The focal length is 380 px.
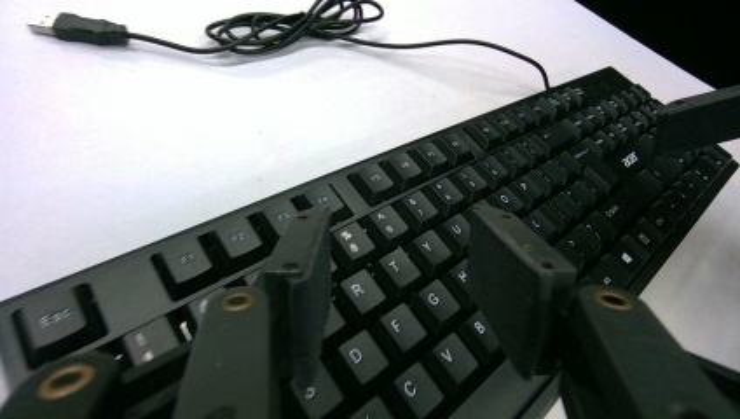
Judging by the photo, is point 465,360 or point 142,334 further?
point 465,360

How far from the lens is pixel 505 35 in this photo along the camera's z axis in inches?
14.29

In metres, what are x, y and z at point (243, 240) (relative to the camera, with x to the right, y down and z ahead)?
(-0.046, 0.011, 0.139)

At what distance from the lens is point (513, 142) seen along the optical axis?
229 millimetres

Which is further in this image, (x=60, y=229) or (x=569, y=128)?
(x=569, y=128)

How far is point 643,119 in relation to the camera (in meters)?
0.287

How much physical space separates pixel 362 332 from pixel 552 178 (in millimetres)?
144

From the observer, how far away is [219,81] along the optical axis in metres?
0.221

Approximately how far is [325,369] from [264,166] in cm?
10.8

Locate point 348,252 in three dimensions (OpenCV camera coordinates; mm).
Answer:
(-9, 17, 148)

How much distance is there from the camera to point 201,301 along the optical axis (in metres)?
0.123

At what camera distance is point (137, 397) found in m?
0.062

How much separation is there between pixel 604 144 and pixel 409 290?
187 mm

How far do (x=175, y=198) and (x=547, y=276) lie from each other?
156 mm

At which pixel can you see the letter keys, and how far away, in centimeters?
(411,262), 15.3 centimeters

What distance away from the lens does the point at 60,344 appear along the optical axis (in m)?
0.107

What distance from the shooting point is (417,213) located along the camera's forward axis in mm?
168

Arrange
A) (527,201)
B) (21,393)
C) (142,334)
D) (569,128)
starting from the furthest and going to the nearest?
1. (569,128)
2. (527,201)
3. (142,334)
4. (21,393)
